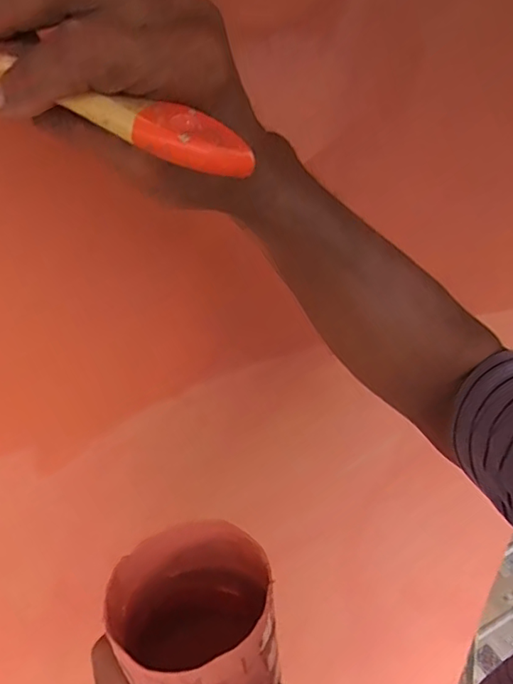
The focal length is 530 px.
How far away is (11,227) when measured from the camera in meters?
0.390

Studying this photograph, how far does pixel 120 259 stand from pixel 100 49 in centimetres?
23.4

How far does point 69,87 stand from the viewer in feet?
0.671

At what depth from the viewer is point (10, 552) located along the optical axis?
50.3 centimetres

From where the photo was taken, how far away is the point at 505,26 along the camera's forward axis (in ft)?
1.267

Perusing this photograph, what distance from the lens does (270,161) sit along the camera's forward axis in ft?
0.924

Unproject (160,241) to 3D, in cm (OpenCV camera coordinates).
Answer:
(-7.5, -7.8, 41.4)

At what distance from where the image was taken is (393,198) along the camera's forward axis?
0.706 metres

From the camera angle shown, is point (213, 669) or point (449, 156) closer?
point (213, 669)

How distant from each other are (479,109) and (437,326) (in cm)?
22.7

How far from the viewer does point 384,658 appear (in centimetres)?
101.7

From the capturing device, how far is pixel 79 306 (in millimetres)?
430

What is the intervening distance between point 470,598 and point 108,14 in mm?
1021

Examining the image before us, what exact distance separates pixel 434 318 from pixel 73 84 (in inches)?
10.21

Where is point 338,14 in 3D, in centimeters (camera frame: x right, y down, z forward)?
(6.1, -24.1, 40.5)

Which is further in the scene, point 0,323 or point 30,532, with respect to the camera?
point 30,532

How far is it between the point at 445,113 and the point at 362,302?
30.1cm

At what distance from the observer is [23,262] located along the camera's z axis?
401 mm

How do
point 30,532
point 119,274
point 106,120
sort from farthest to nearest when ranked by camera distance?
point 30,532 → point 119,274 → point 106,120

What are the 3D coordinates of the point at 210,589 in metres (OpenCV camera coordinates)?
(-0.030, 0.160, 0.332)

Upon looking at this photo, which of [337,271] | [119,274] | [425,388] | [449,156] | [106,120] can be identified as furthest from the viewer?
[449,156]

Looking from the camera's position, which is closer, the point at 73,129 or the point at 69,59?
the point at 69,59

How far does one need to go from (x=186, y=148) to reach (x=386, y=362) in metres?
0.216
